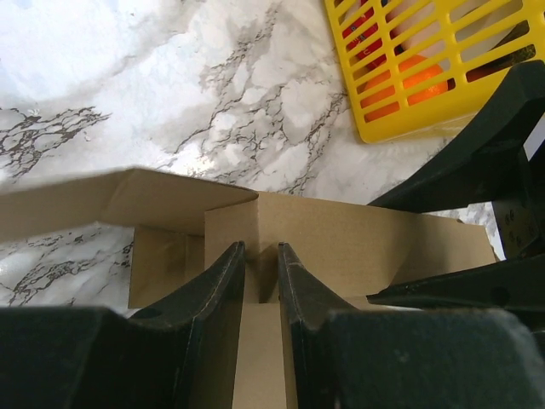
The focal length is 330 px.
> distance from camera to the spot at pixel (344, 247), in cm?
17.5 cm.
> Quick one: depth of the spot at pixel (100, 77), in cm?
20.9 cm.
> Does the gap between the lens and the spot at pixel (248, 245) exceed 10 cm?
Yes.
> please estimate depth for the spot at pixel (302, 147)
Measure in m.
0.296 m.
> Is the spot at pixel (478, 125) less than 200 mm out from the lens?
Yes.
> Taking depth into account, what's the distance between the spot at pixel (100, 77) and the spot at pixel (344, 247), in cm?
18.3 cm.
